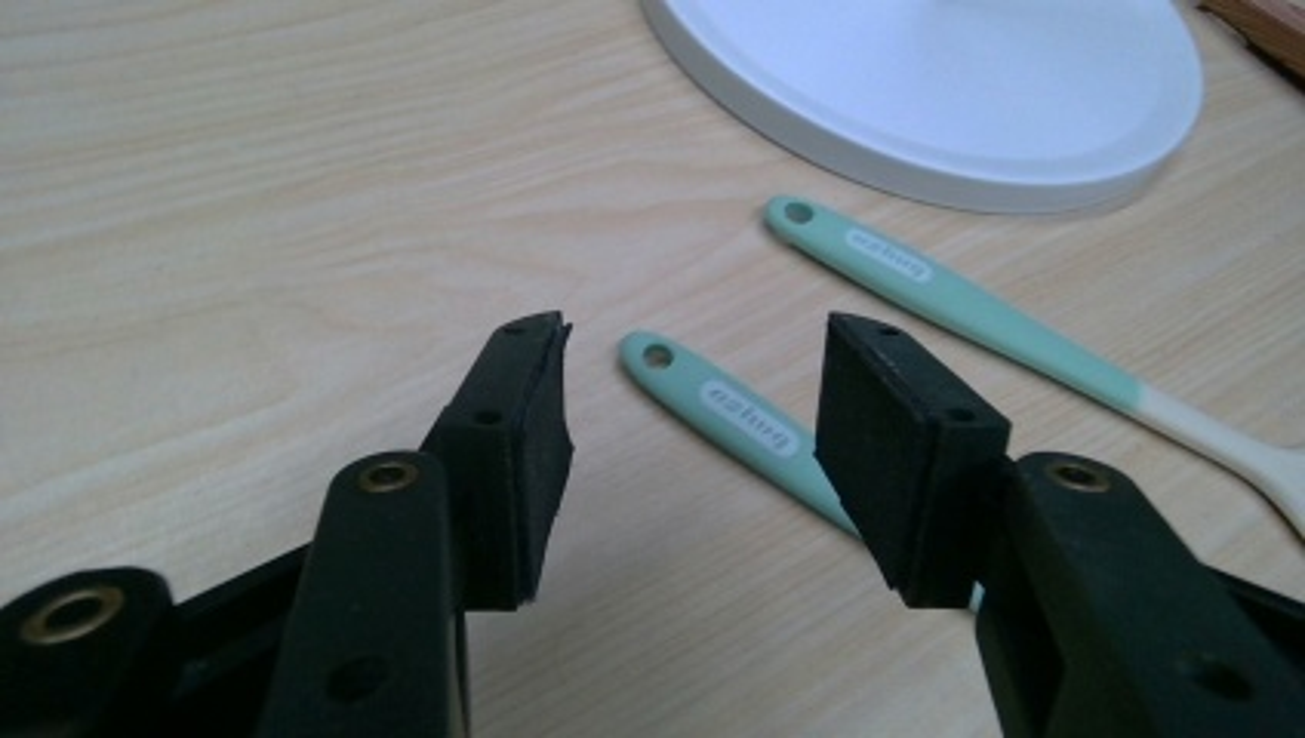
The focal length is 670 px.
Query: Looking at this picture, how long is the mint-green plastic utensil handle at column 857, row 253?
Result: About 10.6cm.
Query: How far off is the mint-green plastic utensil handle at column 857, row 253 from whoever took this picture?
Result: Looks like 17.5cm.
